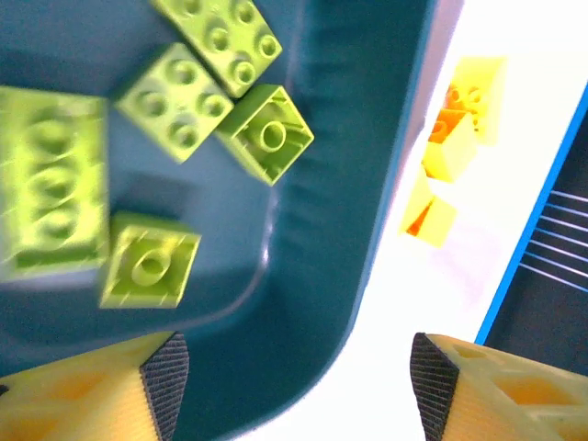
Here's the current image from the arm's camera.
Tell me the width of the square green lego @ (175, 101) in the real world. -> 3.1 centimeters.
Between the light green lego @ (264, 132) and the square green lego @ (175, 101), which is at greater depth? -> The light green lego.
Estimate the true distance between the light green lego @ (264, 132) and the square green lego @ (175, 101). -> 4.1 centimeters.
